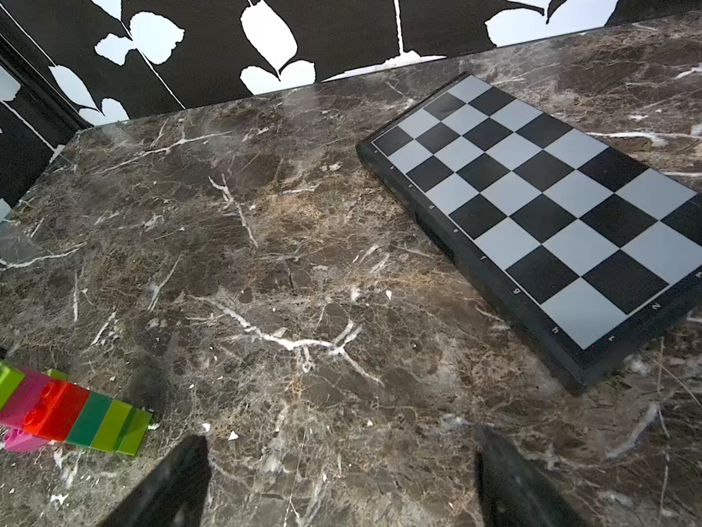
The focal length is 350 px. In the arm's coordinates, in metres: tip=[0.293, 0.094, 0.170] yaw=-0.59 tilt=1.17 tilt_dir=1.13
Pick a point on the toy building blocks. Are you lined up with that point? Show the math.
Toy building blocks: at (57, 409)
Where the gripper would land, going straight down: (424, 507)
Error right in the image: about -0.220 m
Error up in the image: about 0.045 m
Image right, in the arm's axes = (cos(yaw), sin(yaw)) = (cos(-0.59), sin(-0.59)) = (0.831, -0.556)
Image up, in the arm's axes = (-sin(yaw), cos(yaw)) = (0.556, 0.831)
Move = error right * image right + error up * image up = -0.220 * (0.831, -0.556) + 0.045 * (0.556, 0.831) = (-0.158, 0.160) m
Goal = tip + move = (0.293, 0.094) + (-0.158, 0.160) = (0.135, 0.254) m
Length of the move = sqrt((-0.158)^2 + 0.160^2) = 0.225 m
Lined up (within 0.02 m)? 0.225 >= 0.02, so no
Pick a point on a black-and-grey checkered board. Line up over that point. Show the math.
Black-and-grey checkered board: at (559, 206)
Where the gripper would land, going straight down: (424, 507)
Error right in the image: about 0.127 m
Error up in the image: about 0.168 m
Image right, in the arm's axes = (cos(yaw), sin(yaw)) = (cos(-0.59), sin(-0.59)) = (0.831, -0.556)
Image up, in the arm's axes = (-sin(yaw), cos(yaw)) = (0.556, 0.831)
Move = error right * image right + error up * image up = 0.127 * (0.831, -0.556) + 0.168 * (0.556, 0.831) = (0.199, 0.069) m
Goal = tip + move = (0.293, 0.094) + (0.199, 0.069) = (0.492, 0.163) m
Length of the move = sqrt(0.199^2 + 0.069^2) = 0.211 m
Already lined up (within 0.02 m)? 0.211 >= 0.02, so no
